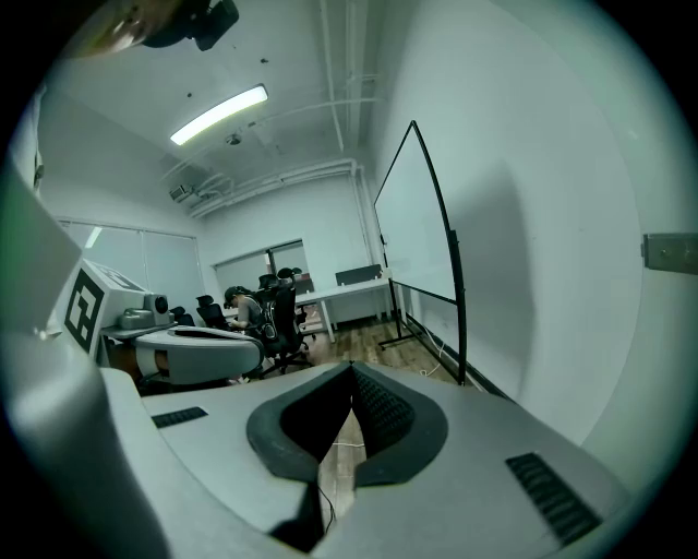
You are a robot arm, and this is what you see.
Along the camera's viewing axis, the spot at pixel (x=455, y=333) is 130.4 cm out.
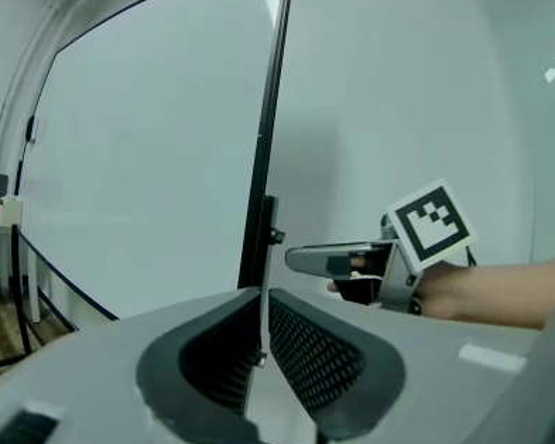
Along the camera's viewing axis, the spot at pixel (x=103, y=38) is 41.5 cm out.
